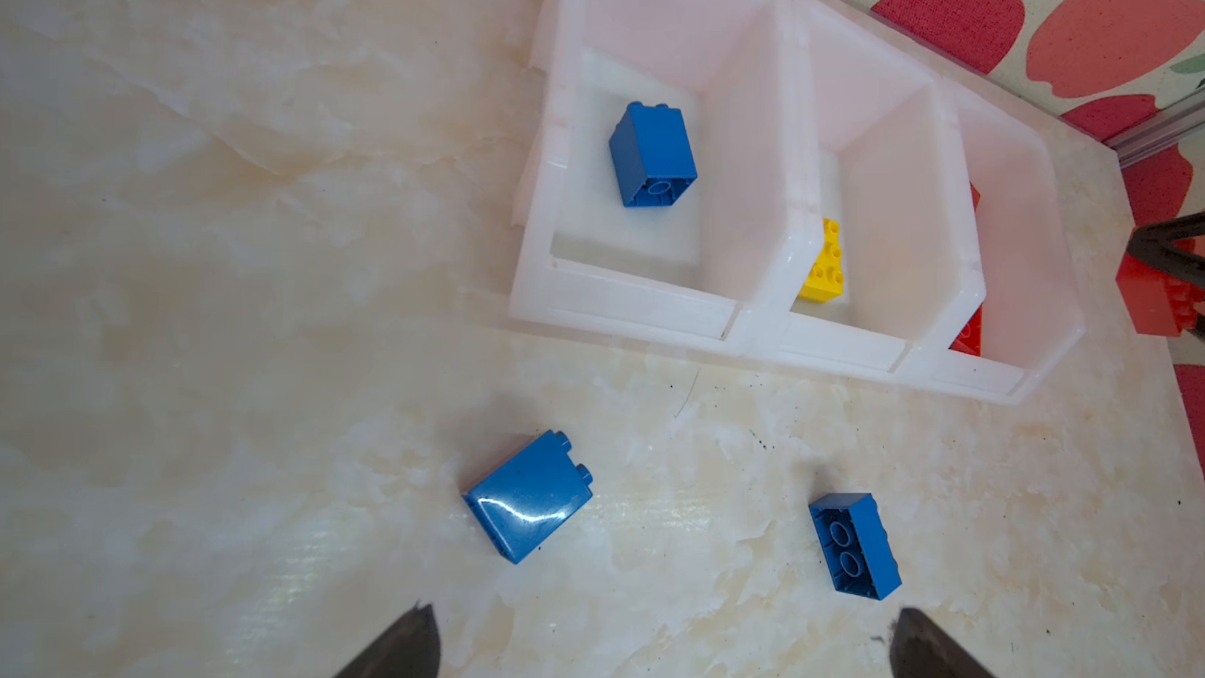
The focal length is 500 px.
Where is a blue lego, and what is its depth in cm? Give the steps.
Location: (528, 497)
Edges: (508, 460), (558, 527)
Apparent size = sqrt((558 - 508)**2 + (527 - 460)**2) = 84 px
Real size ~ 3.2 cm
Distance from the camera = focal length * real size / apparent size = 500 * 3.2 / 84 = 19.0 cm
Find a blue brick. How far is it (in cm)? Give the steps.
Location: (844, 513)
Edges: (824, 556), (887, 536)
Apparent size = sqrt((887 - 824)**2 + (556 - 536)**2) = 66 px
Real size ~ 3.9 cm
Distance from the camera = focal length * real size / apparent size = 500 * 3.9 / 66 = 29.5 cm
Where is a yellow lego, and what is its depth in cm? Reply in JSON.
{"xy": [824, 284], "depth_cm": 30.9}
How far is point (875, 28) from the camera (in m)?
0.442
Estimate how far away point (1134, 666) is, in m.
0.401
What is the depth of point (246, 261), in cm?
19.7
